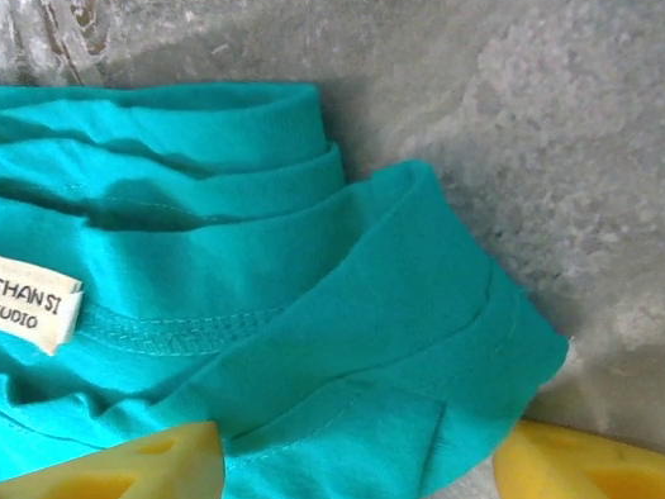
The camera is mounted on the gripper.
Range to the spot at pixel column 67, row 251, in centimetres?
roughly 10 centimetres

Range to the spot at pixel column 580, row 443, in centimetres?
roughly 8 centimetres

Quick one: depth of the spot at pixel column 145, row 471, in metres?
roughly 0.07 metres

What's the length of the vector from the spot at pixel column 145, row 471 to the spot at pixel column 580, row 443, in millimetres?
roughly 67 millimetres

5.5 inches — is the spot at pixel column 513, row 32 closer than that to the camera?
yes

